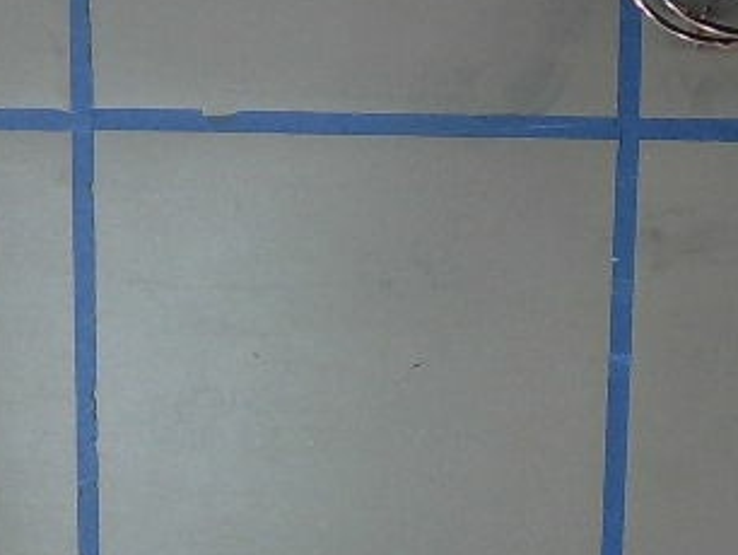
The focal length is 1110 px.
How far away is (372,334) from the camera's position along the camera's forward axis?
20.34 inches

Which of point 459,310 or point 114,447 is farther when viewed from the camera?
point 114,447

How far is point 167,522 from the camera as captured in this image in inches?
21.59

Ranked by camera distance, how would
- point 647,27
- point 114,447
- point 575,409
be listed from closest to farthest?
point 647,27
point 575,409
point 114,447

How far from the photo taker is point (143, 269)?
1.735 feet

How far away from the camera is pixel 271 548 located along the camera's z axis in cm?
54.2

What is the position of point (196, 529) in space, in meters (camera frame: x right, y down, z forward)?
(-0.079, 0.118, 0.547)

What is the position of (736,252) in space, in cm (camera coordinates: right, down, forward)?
(16.4, -1.1, 48.2)

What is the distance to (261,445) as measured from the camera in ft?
1.753

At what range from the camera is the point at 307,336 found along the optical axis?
1.711 feet

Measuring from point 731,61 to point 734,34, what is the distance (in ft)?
0.390

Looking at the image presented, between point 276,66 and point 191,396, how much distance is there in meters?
0.158

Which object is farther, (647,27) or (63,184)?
(63,184)

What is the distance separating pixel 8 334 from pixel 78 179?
8.0 centimetres

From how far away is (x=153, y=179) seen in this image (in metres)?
0.521

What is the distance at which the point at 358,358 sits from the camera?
0.520 metres

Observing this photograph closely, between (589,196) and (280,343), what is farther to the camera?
(280,343)

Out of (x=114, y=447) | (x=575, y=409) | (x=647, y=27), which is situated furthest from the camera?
(x=114, y=447)

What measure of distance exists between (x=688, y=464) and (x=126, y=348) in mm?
264

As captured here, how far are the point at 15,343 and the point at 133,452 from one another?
0.243ft

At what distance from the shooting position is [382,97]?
0.497 m

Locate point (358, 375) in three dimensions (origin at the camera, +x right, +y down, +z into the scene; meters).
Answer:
(-0.004, 0.045, 0.521)

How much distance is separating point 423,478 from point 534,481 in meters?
0.051
